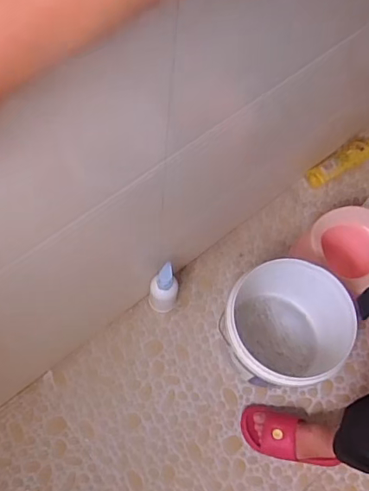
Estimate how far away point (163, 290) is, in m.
1.128
